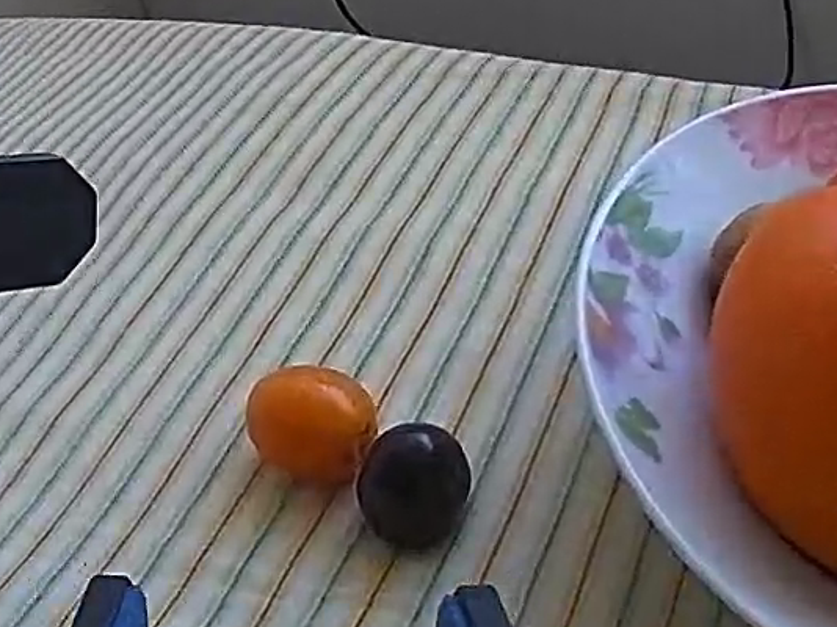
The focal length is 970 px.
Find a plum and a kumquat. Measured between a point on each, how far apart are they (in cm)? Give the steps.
Plum: pixel (413, 485), depth ≈ 18.1 cm
Kumquat: pixel (311, 422), depth ≈ 19.6 cm
Offset in the image plane ≈ 2.2 cm
Depth offset = 19.6 - 18.1 = 1.5 cm
Straight-line distance = √(offset in the image plane² + depth offset²) = √(2.2² + 1.5²) = 2.7 cm
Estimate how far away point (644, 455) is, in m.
0.154
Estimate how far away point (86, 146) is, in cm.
32.7
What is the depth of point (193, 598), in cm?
19.1
